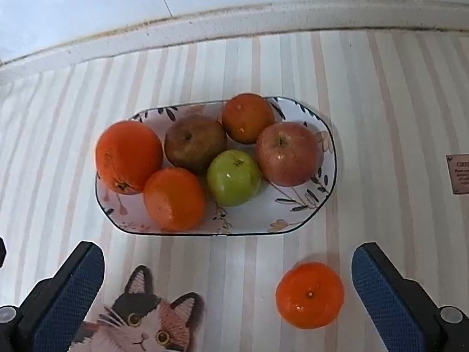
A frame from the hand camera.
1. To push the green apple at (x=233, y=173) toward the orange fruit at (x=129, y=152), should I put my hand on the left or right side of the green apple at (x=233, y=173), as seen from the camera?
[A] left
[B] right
B
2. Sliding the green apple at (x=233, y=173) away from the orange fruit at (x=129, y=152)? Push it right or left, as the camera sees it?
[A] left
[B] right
B
